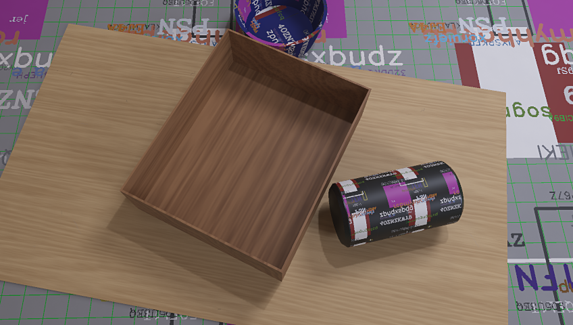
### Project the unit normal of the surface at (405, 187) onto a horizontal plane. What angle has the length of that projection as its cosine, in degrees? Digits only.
81

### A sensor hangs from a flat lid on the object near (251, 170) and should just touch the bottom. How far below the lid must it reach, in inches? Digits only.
2.3

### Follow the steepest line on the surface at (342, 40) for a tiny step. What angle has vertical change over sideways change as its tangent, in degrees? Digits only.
0

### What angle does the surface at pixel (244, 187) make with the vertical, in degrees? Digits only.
90

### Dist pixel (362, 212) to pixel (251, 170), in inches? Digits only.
5.6

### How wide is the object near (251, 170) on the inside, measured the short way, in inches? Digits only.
6.7

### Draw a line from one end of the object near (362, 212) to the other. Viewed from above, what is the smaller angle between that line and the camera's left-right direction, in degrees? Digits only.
13

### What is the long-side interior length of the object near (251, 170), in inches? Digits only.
8.3

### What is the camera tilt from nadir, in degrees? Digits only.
22

